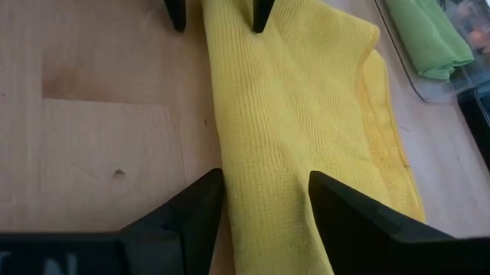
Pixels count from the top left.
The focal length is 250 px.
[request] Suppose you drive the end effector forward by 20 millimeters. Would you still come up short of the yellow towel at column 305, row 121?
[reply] Yep.
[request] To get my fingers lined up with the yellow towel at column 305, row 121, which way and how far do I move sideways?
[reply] 25 millimeters to the right.
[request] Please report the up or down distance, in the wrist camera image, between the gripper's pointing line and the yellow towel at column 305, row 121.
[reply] 13 millimeters up.
